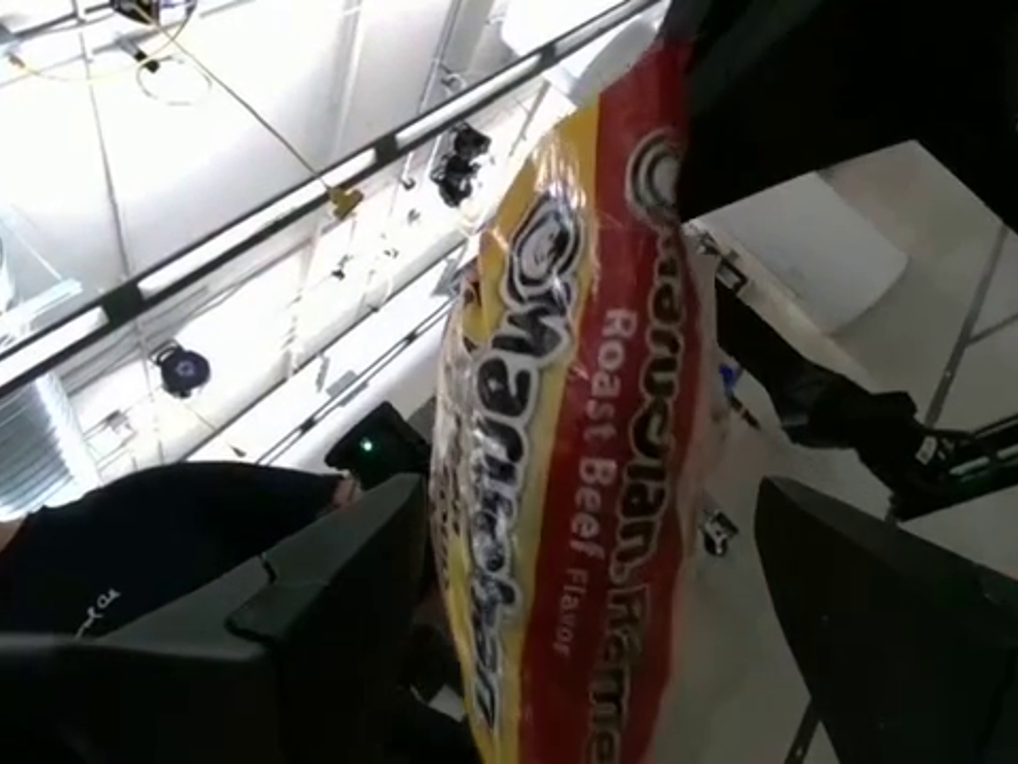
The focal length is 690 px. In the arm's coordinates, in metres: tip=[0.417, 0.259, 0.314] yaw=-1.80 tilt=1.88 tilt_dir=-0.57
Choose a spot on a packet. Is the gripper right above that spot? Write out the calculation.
Packet: at (582, 383)
Spot straight below the gripper: (593, 501)
Offset right in the image ≈ 0.012 m
Offset up in the image ≈ -0.003 m
Image right, in the arm's axes = (cos(yaw), sin(yaw)) = (cos(-1.80), sin(-1.80)) = (-0.227, -0.974)
Image up, in the arm's axes = (-sin(yaw), cos(yaw)) = (0.974, -0.227)
Move = offset right · image right + offset up · image up = 0.012 · (-0.227, -0.974) + (-0.003) · (0.974, -0.227) = (-0.006, -0.011) m
Goal = tip + move = (0.417, 0.259) + (-0.006, -0.011) = (0.411, 0.248) m
Distance to move = √((-0.006)² + (-0.011)²) = 0.013 m
Lined up (within 0.02 m)? 0.013 < 0.02, so yes
